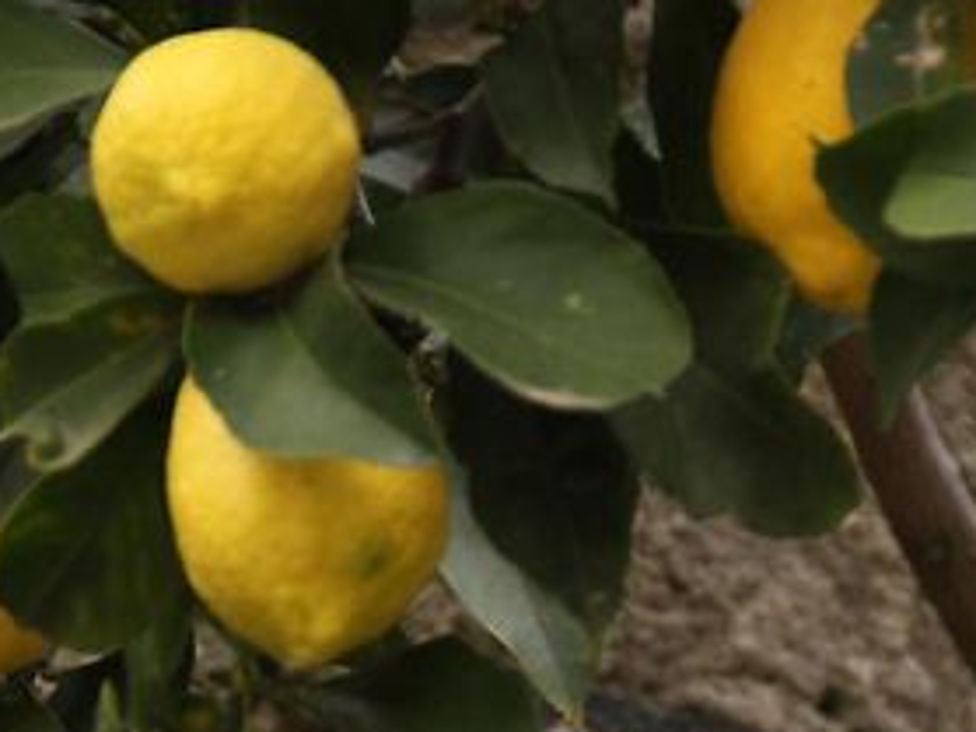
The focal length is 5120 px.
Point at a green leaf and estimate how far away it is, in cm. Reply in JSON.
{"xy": [540, 534], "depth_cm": 114.9}
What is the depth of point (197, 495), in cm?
105.7
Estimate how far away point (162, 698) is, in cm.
116.4
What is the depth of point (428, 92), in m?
1.240
